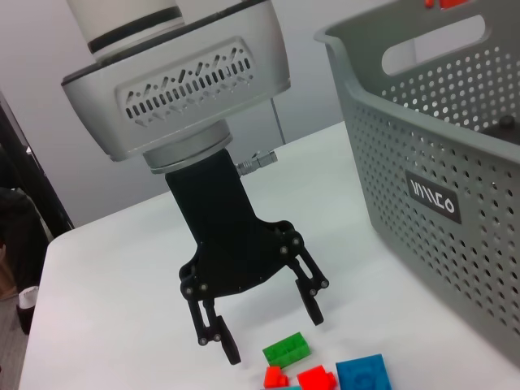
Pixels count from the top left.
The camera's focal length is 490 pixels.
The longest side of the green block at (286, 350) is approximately 0.031 m.
